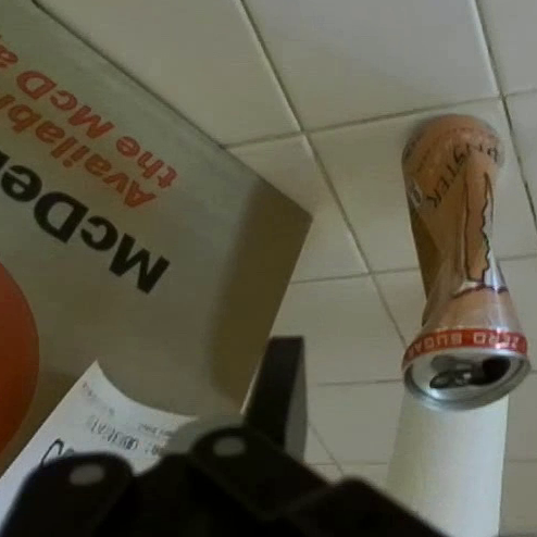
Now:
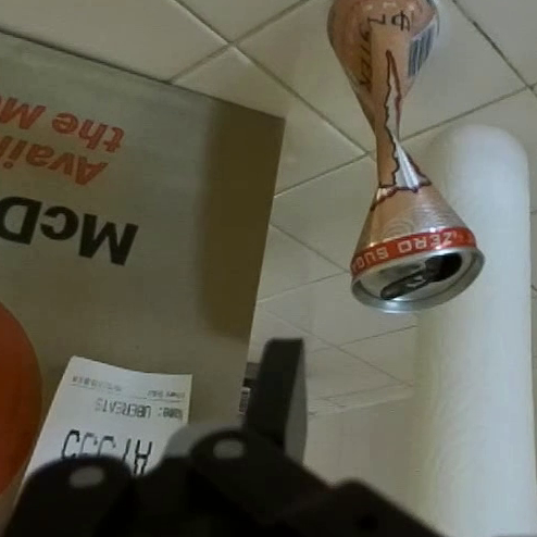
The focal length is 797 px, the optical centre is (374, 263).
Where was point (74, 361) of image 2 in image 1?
[92, 367]
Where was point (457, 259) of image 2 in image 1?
[504, 366]
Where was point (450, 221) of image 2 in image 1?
[514, 327]
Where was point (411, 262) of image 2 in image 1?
[471, 356]
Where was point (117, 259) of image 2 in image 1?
[144, 286]
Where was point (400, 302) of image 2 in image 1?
[439, 397]
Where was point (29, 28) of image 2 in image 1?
[120, 53]
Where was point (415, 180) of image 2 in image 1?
[498, 284]
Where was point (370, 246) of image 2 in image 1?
[442, 330]
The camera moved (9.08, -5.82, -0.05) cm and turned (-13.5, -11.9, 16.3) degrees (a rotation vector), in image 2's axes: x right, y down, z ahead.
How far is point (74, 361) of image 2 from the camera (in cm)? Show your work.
In image 1: (92, 367)
Lens distortion: small
With the camera's turn undone = (92, 367) rotated by (13.5, 11.9, -16.3) degrees = (280, 228)
Shift in x = 280 - 74 = 206 px
Pixels from centre = 280 - 374 = -94 px
Depth = (focal length * move right - pixels from centre * move ahead) / shift = (797 * 9.08 - (-94) * (-0.05)) / 206 = (7236.76 - 4.7) / 206 = 7232.06 / 206 = 35.1 cm
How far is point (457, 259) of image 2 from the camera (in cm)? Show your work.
In image 1: (504, 366)
Lens distortion: small
With the camera's turn undone = (504, 366) rotated by (13.5, 11.9, -16.3) degrees = (680, 112)
Shift in x = 680 - 457 = 223 px
Pixels from centre = 680 - 374 = 306 px
Depth = (focal length * move right - pixels from centre * move ahead) / shift = (797 * 9.08 - 306 * (-0.05)) / 223 = (7236.76 - (-15.3)) / 223 = 7252.06 / 223 = 32.5 cm
